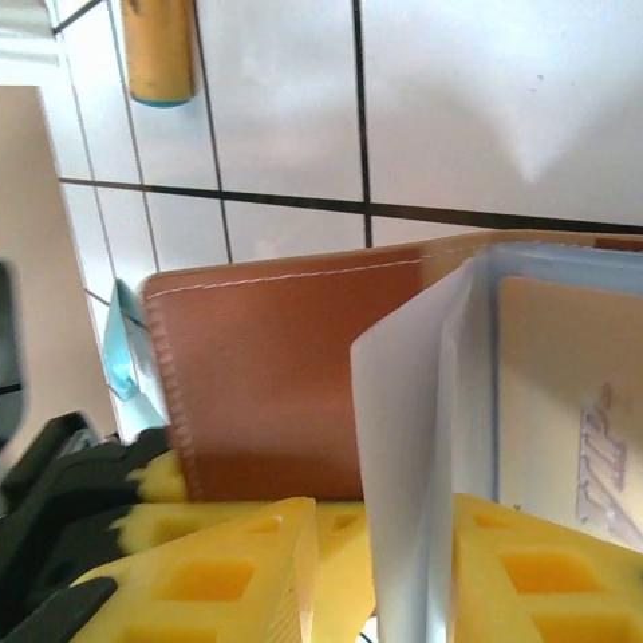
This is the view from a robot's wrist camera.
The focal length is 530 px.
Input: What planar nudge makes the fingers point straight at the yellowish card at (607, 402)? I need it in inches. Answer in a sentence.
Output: Before approaching the yellowish card at (607, 402), the arm must first move 2.0 inches to the right and 0.3 inches up.
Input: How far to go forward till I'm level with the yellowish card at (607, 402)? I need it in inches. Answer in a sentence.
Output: Only counting the approach direction, the yellowish card at (607, 402) is forward of the fingertip plane by 1.1 inches.
